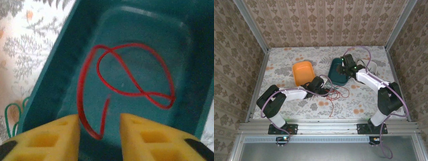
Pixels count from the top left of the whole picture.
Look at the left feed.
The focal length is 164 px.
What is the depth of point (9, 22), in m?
0.290
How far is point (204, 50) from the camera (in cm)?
18.5
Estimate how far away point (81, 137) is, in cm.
21.5
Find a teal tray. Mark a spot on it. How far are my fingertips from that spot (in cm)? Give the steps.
Where the fingertips would meet: pixel (100, 122), depth: about 9.3 cm
Teal tray: pixel (69, 49), depth: about 20.7 cm
Ahead = object depth - fingertip depth = 20.7 - 9.3 = 11.4 cm
Right of the fingertips: about -3.7 cm
Down from the fingertips: about -4.8 cm
Distance = sqrt(ahead^2 + right^2 + down^2) = sqrt(11.4^2 + (-3.7)^2 + (-4.8)^2) = 12.9 cm
